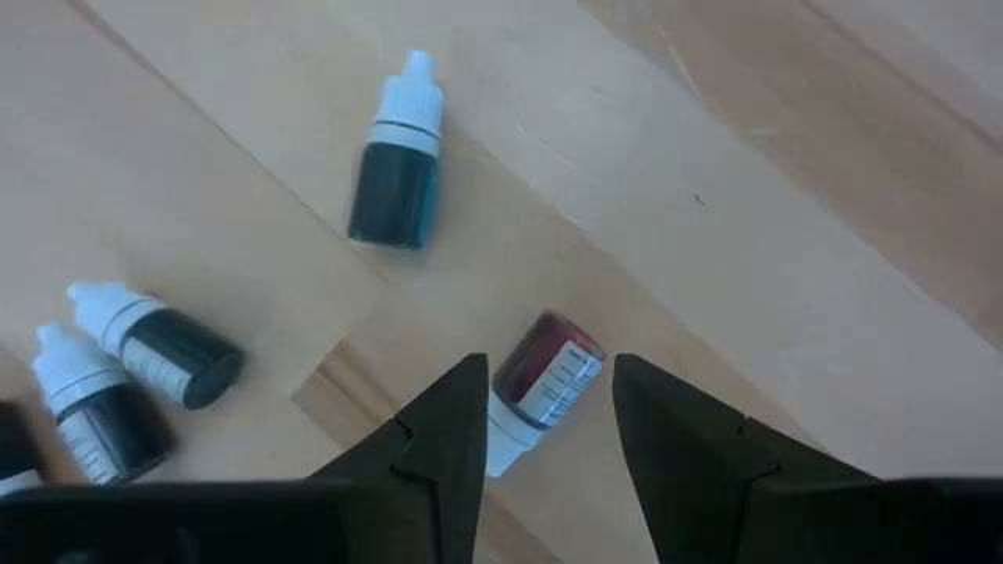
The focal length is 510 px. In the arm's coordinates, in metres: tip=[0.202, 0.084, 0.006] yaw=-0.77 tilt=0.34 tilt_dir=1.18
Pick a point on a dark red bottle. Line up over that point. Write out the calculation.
Dark red bottle: at (547, 373)
Where the gripper would land: (553, 365)
Offset right in the image ≈ -0.001 m
Offset up in the image ≈ -0.001 m
Image right, in the arm's axes = (cos(yaw), sin(yaw)) = (cos(-0.77), sin(-0.77)) = (0.718, -0.696)
Image up, in the arm's axes = (-sin(yaw), cos(yaw)) = (0.696, 0.718)
Move = offset right * image right + offset up * image up = -0.001 * (0.718, -0.696) + (-0.001) * (0.696, 0.718) = (-0.001, 0.000) m
Target = tip + move = (0.202, 0.084) + (-0.001, 0.000) = (0.201, 0.084) m
Distance to move = sqrt((-0.001)^2 + 0.000^2) = 0.001 m
Lined up before the move (within 0.02 m)? 0.001 < 0.02, so yes
